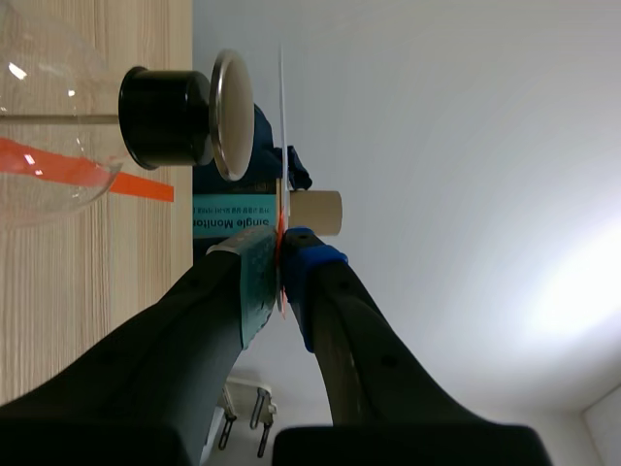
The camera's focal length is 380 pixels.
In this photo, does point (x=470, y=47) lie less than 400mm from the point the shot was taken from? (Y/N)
N
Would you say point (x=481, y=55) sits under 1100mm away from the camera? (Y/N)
Y
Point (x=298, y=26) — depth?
804mm
